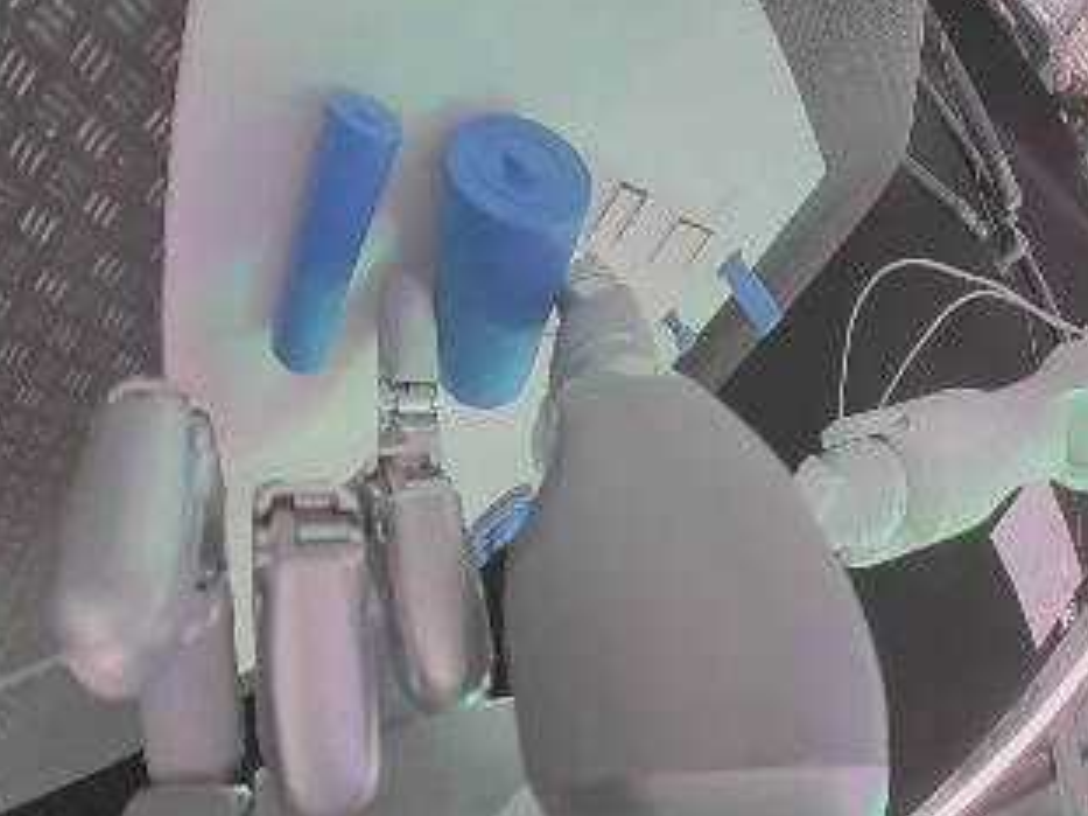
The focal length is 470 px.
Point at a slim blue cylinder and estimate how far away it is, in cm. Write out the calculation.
Pixel: (334, 229)
Edge pixels: (291, 367), (371, 99)
Size in pixels = sqrt((371 - 291)**2 + (367 - 99)**2) = 280 px
Actual size ~ 4.9 cm
Depth = focal length * actual size / size in pixels = 470 * 4.9 / 280 = 8.2 cm
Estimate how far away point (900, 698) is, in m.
0.770
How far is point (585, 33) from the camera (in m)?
0.097
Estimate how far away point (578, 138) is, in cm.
12.3
